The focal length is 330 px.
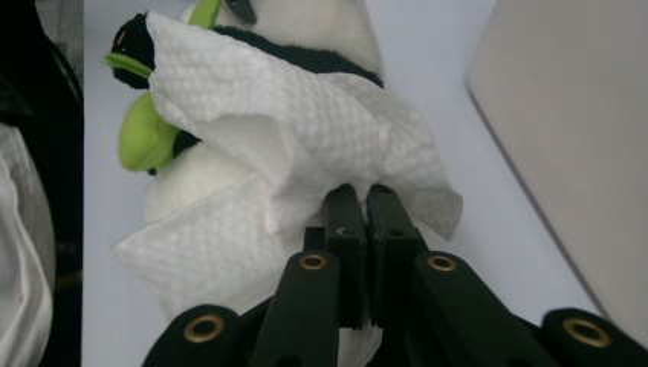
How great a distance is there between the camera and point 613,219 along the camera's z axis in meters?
0.177

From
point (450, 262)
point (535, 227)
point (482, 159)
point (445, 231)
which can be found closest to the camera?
point (450, 262)

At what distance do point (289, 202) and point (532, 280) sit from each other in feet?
0.637

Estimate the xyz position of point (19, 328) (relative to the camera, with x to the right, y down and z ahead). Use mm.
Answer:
(-240, 114, 260)

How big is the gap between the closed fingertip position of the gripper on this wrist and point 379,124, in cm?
2.8

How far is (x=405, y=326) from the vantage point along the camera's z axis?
7.6 centimetres

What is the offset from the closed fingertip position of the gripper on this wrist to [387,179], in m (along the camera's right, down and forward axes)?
(0.014, -0.008, 0.005)

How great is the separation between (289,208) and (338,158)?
0.070 feet

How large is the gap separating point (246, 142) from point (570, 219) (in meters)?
0.211

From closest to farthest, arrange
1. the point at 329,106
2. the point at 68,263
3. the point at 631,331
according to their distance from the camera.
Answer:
the point at 329,106
the point at 631,331
the point at 68,263

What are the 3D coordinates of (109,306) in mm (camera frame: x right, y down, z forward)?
(-136, 78, 209)

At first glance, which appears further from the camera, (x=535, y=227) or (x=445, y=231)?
(x=535, y=227)

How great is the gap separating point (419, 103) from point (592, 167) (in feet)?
0.452

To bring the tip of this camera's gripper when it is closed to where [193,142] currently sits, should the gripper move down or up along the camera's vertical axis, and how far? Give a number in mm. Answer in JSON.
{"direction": "up", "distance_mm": 24}

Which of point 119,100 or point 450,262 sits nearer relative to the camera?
point 450,262

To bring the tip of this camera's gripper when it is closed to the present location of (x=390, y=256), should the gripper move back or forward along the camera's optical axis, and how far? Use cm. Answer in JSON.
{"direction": "back", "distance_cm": 3.8}

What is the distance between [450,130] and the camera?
27.3 centimetres

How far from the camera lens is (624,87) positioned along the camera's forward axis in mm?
156

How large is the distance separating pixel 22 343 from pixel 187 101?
297 millimetres

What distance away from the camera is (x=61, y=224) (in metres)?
0.327

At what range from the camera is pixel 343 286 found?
7.7cm

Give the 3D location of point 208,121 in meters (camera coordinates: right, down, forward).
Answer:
(-0.034, -0.018, 0.098)

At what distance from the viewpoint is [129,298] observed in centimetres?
21.1

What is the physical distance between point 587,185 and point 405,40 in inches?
8.21

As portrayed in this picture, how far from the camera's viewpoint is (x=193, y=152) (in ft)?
0.447

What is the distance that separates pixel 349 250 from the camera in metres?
0.076

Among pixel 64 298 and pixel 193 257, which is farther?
pixel 64 298
